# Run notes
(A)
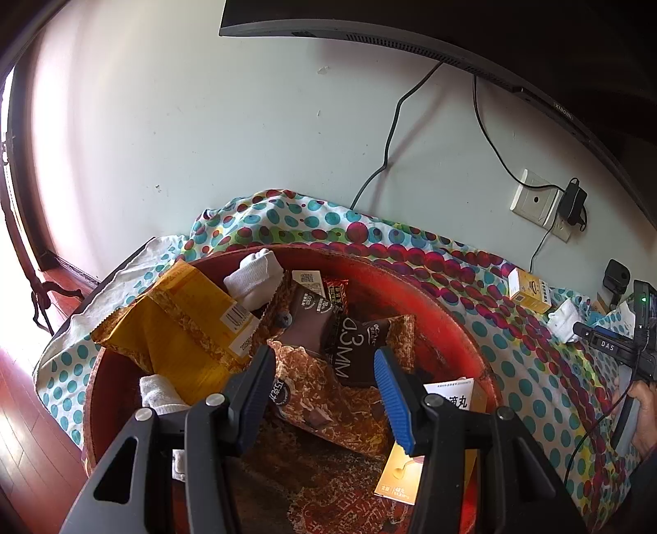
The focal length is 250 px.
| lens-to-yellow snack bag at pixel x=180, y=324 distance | 16 cm |
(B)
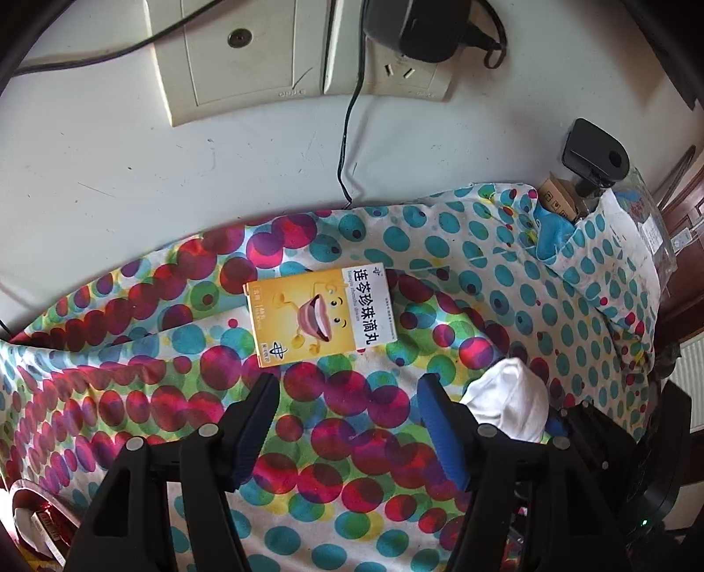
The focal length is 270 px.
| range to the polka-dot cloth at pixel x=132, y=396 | 15 cm |
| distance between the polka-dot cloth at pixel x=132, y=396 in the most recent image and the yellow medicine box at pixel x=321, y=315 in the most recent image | 16 cm |
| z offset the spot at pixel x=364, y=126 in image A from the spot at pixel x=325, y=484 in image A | 21 cm |
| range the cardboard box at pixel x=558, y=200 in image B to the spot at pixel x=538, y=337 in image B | 23 cm |
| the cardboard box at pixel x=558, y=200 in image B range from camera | 28 cm |
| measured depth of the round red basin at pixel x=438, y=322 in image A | 24 cm |
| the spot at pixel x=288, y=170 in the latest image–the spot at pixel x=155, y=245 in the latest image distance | 12 cm |
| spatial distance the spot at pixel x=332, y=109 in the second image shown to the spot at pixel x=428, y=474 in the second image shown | 25 cm |
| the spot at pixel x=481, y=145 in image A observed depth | 30 cm |
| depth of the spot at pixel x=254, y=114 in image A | 35 cm |
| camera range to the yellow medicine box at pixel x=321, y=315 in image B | 16 cm |
